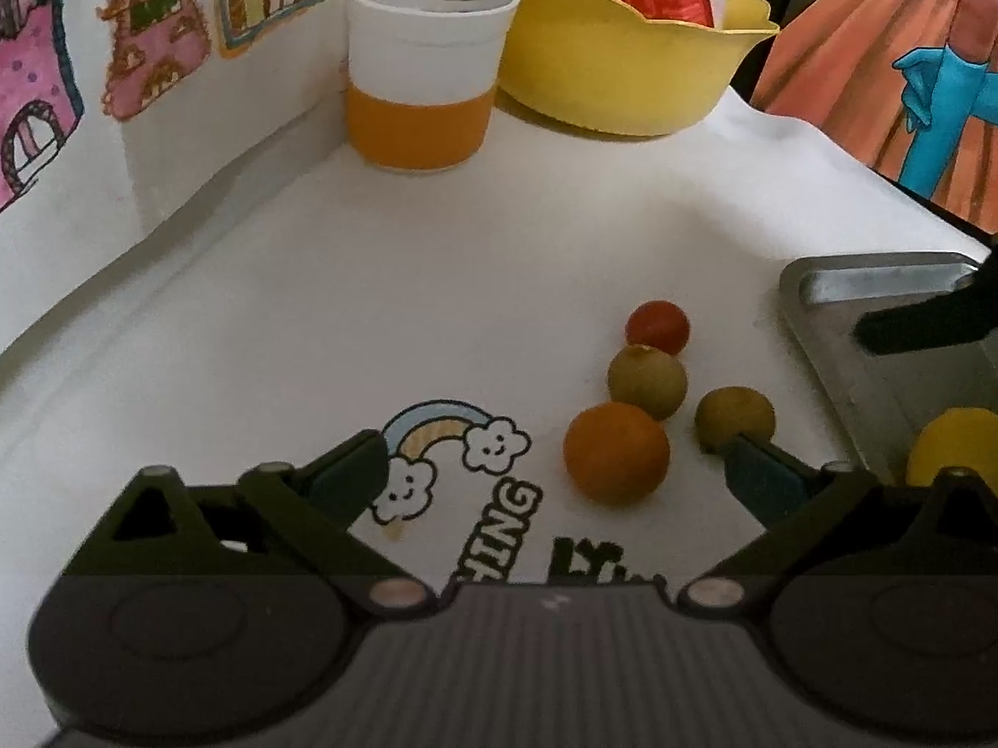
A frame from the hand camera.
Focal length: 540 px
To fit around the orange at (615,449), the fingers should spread 32 millimeters.
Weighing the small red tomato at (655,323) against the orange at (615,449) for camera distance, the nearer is the orange.
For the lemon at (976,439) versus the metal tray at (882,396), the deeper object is the metal tray.
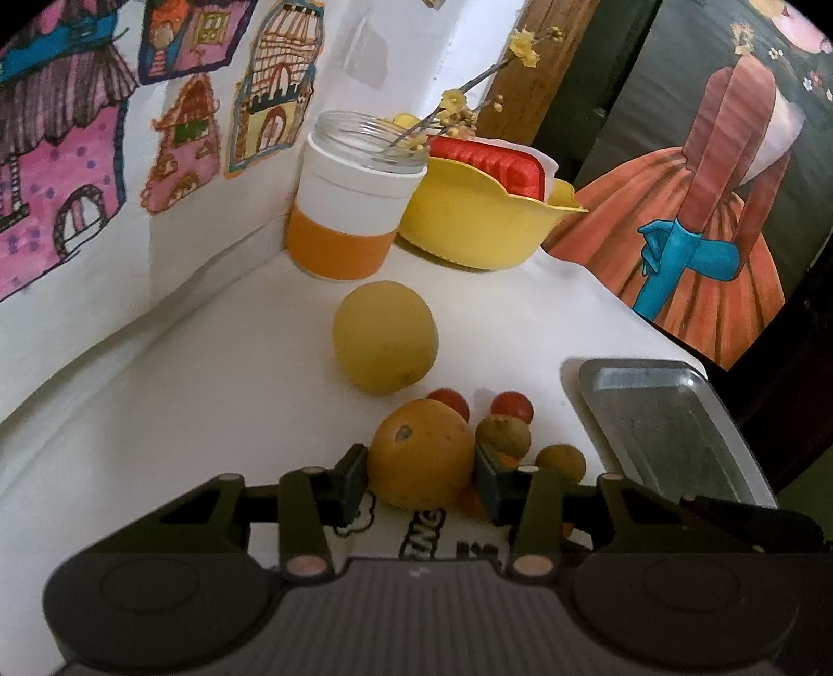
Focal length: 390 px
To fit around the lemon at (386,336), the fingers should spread 52 millimeters.
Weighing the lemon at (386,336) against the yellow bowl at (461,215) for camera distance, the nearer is the lemon.
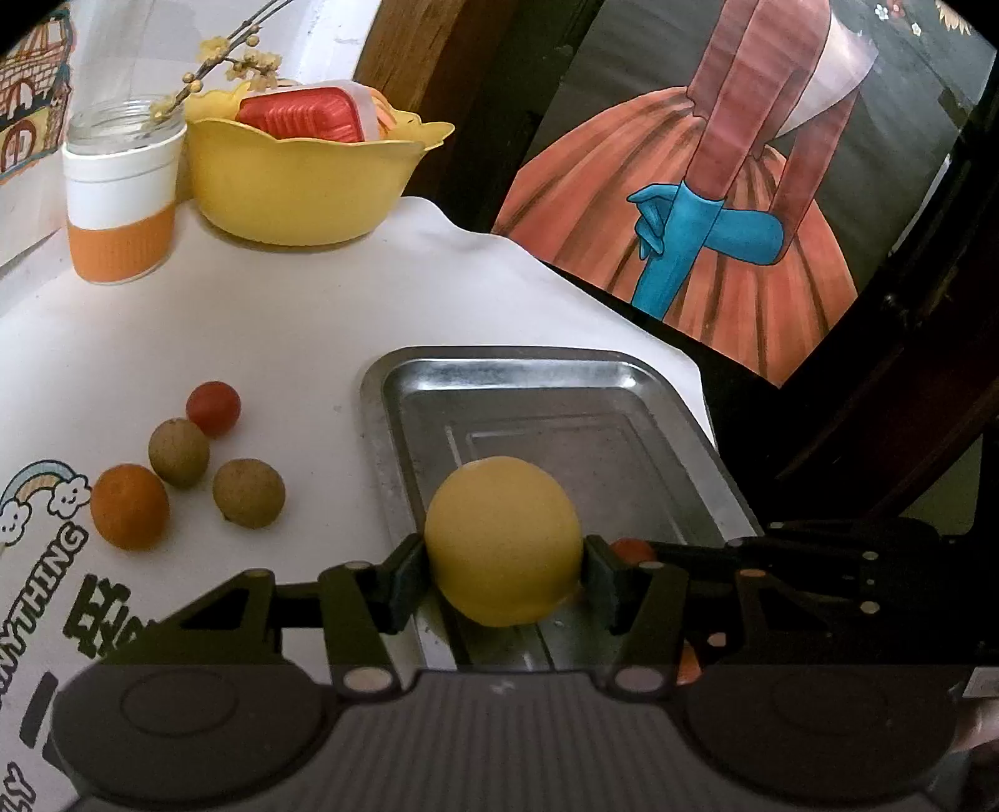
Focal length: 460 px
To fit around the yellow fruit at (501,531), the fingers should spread 47 millimeters.
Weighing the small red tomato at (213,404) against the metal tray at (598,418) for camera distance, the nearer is the small red tomato.
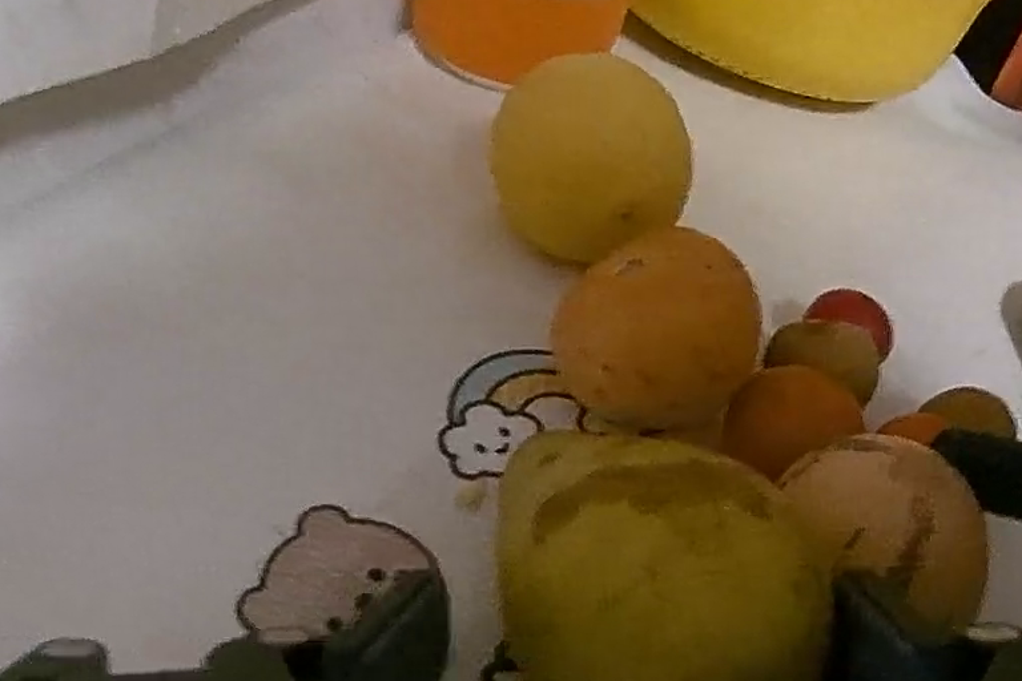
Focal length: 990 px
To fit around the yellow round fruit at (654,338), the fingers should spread 47 millimeters.
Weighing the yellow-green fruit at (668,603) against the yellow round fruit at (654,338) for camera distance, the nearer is the yellow-green fruit.
